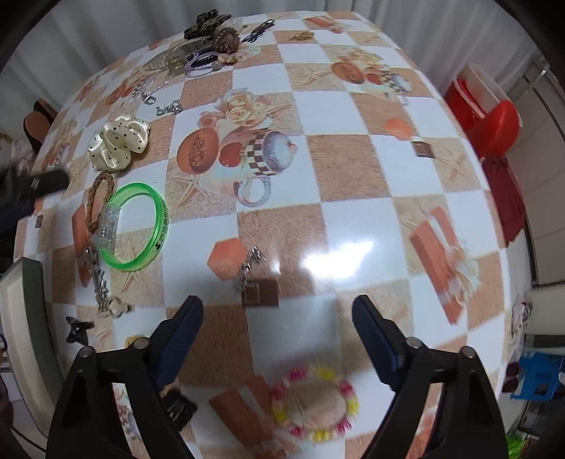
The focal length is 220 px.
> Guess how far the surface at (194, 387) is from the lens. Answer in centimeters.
13
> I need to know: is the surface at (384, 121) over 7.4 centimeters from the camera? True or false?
True
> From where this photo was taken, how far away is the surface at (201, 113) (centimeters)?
19
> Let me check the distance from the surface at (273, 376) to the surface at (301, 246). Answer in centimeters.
10
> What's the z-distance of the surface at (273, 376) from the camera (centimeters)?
14
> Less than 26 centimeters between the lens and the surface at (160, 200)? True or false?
True
